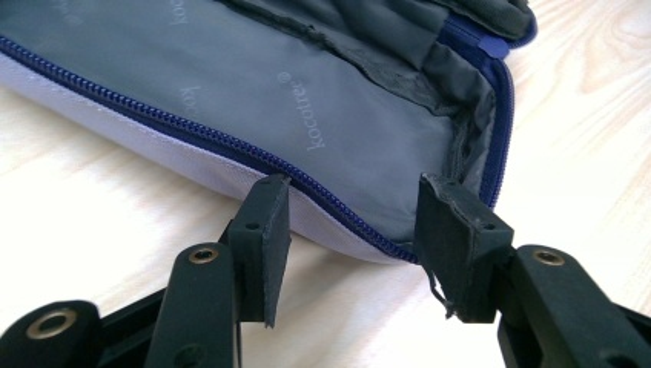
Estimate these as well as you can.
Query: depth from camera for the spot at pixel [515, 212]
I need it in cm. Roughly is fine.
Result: Approximately 17 cm.
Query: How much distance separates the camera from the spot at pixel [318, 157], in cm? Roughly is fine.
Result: Approximately 16 cm.
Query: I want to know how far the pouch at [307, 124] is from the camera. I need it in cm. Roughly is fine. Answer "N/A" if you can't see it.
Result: Approximately 16 cm.
